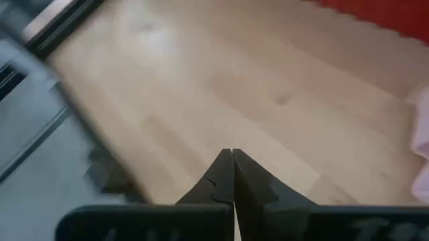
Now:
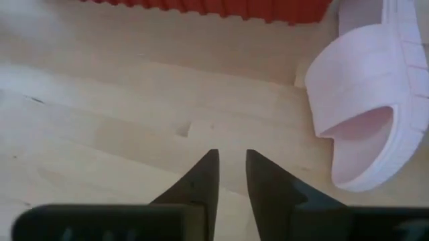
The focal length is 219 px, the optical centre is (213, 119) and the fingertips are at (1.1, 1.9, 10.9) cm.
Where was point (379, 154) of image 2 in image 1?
out of view
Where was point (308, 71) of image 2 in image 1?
[423, 91]
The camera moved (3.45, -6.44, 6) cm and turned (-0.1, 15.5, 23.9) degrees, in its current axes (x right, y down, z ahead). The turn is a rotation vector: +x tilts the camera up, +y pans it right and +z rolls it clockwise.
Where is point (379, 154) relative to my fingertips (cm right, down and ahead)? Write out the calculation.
In image 1: out of view, so can't triangulate
Estimated depth ≈ 16.9 cm
Right of the camera ≈ 13.0 cm
Down from the camera ≈ 2.8 cm
Offset = (right, down, depth) - fingertips = (13.0, 2.8, 16.9) - (1.1, 1.9, 10.9) = (11.9, 0.9, 6.0) cm
Between the fingers? no
